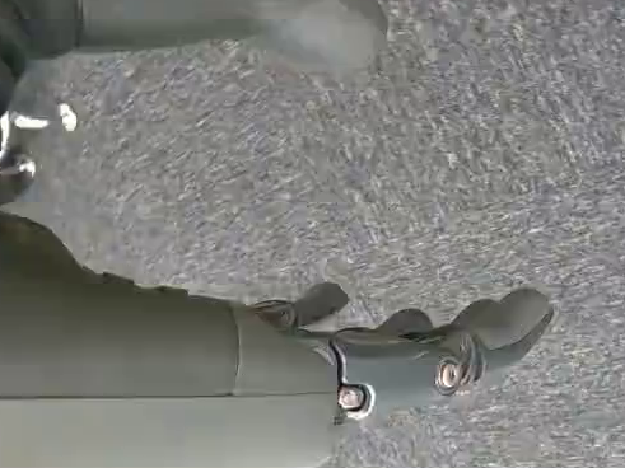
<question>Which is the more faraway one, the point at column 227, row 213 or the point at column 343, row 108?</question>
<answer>The point at column 227, row 213.</answer>
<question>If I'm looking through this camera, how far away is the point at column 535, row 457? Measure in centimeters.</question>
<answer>Roughly 87.3 cm.</answer>
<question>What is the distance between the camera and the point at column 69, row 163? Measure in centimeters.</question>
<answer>Roughly 123.6 cm.</answer>
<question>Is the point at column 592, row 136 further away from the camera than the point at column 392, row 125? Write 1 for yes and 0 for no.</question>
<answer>0</answer>
